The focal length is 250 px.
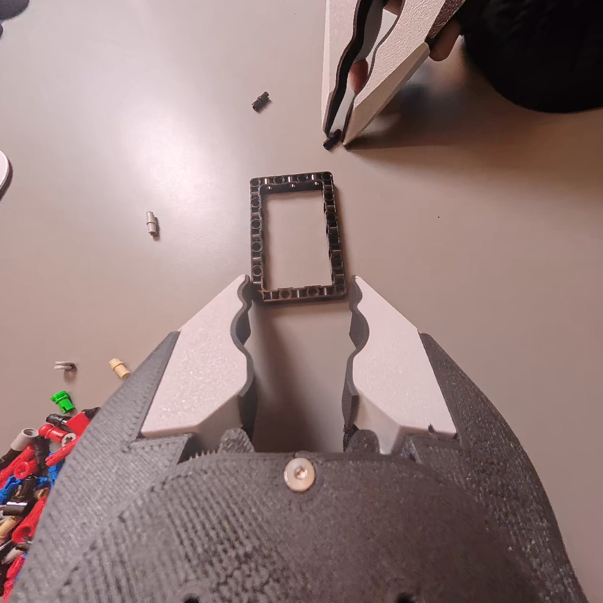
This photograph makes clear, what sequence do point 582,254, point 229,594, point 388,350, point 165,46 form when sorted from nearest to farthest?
point 229,594
point 388,350
point 582,254
point 165,46

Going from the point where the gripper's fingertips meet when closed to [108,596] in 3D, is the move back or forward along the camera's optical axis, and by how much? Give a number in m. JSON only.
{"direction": "back", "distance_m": 0.116}

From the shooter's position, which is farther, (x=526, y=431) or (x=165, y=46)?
(x=165, y=46)

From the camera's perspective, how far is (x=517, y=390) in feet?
0.444

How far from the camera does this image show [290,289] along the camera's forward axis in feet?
0.495

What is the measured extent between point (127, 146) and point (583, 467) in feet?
1.129

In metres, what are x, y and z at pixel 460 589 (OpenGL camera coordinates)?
(0.024, -0.043, -0.038)

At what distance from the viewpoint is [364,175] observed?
178mm

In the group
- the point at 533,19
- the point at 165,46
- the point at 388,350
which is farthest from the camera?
the point at 165,46

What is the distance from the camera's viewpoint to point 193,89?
208mm

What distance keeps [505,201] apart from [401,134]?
86mm

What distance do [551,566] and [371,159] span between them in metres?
0.202

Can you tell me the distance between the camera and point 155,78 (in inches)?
8.37

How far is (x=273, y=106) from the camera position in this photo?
199mm

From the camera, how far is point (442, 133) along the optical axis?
18.5 cm

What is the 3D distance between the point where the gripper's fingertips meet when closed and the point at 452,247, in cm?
9.8

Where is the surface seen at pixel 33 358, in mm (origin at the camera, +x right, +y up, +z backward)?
(-159, -34, -150)

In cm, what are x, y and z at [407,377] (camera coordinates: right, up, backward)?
(3.2, -2.3, -7.5)

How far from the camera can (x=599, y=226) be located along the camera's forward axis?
0.160 metres

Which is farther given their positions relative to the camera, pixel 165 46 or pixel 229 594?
pixel 165 46

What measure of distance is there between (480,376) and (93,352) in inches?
8.73

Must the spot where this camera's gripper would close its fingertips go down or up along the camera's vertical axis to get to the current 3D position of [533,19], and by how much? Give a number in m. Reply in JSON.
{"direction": "up", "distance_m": 0.192}

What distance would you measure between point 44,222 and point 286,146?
7.06 inches

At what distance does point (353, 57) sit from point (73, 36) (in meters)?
0.268

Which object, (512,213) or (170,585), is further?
(512,213)

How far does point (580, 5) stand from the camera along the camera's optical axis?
0.185 metres

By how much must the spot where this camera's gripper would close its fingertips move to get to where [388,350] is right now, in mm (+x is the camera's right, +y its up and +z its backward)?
(29, -31, 68)
